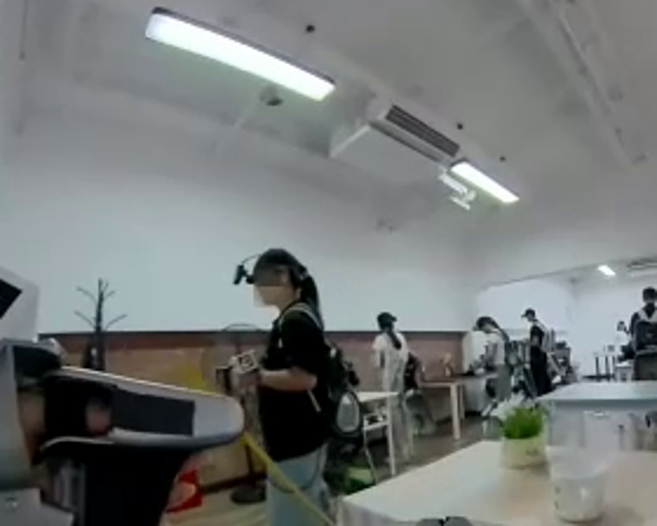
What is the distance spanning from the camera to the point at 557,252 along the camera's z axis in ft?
12.281

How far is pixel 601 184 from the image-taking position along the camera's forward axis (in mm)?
3358

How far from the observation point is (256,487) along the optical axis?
8.298 ft

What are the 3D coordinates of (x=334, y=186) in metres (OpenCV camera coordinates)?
(0.050, -0.837, 4.030)

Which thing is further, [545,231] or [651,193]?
[545,231]

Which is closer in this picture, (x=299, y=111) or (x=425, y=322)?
(x=299, y=111)

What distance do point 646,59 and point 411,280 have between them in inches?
129.74

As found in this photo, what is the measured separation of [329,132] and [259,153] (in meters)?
0.732

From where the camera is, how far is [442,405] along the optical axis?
4033mm

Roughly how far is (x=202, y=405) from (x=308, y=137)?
3477mm

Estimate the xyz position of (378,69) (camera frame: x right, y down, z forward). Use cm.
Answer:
(33.0, -155.9, 279.5)

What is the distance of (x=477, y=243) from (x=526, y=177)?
116.2 cm

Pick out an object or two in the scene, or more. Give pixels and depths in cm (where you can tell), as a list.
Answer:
- clear cup [580,480]
- small potted plant [519,435]: 70.9 cm

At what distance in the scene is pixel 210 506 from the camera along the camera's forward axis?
243.6 centimetres

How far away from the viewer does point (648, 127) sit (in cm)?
262.7

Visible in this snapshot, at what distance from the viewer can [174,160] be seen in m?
3.238

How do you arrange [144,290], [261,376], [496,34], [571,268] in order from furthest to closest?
[571,268] → [144,290] → [496,34] → [261,376]

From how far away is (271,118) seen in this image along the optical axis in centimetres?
320.2
